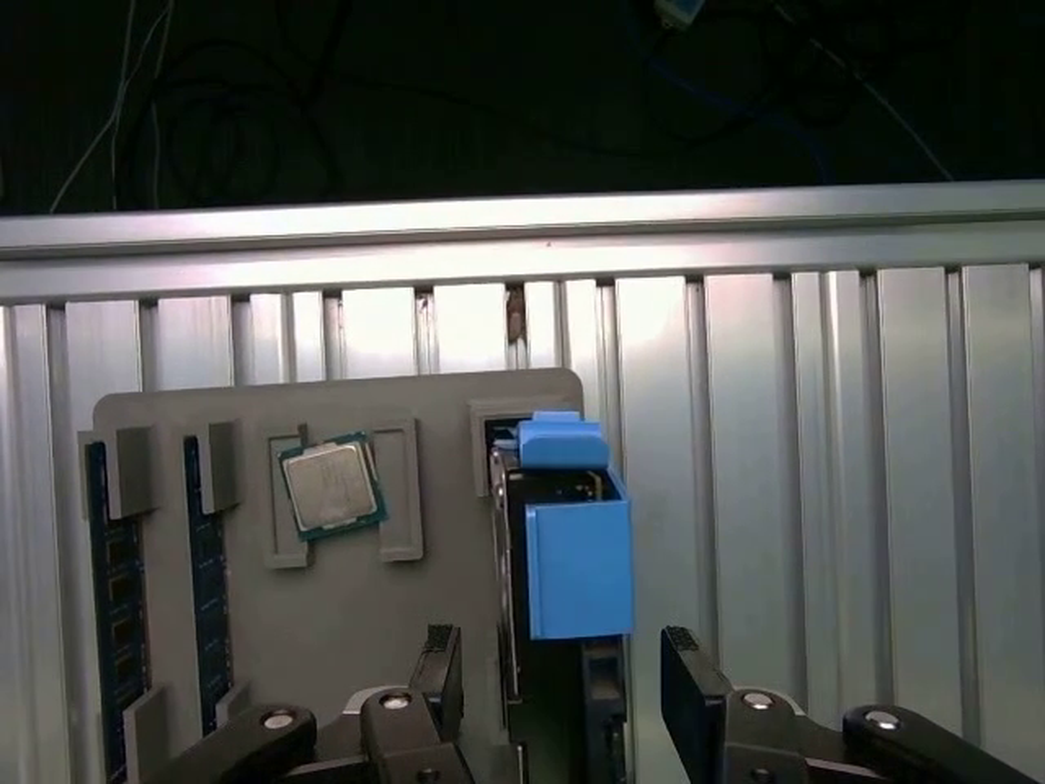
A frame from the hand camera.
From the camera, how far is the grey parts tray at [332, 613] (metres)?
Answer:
0.273 m
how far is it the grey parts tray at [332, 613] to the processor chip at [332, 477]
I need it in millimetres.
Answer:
60 mm
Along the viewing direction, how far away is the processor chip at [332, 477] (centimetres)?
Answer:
26.1 cm
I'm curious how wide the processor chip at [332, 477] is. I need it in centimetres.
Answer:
3.5 cm
